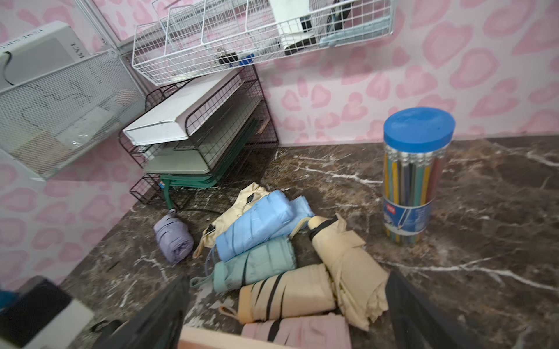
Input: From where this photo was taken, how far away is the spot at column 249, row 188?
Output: 46.2 centimetres.
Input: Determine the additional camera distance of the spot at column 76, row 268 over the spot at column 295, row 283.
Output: 25.7 centimetres.
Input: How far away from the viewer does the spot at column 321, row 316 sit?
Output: 27.3 centimetres.
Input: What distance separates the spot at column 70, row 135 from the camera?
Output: 51.1 centimetres.
